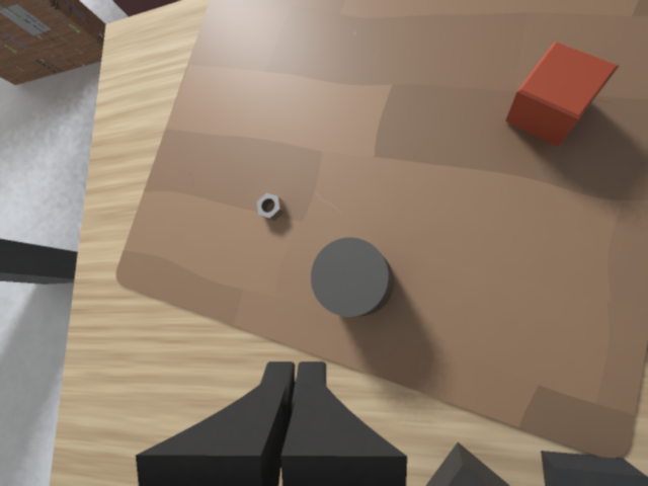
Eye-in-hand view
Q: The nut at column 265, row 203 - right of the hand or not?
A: no
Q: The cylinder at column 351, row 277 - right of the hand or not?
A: yes
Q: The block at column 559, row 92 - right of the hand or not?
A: yes
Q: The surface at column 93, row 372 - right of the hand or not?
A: no
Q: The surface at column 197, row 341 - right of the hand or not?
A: no
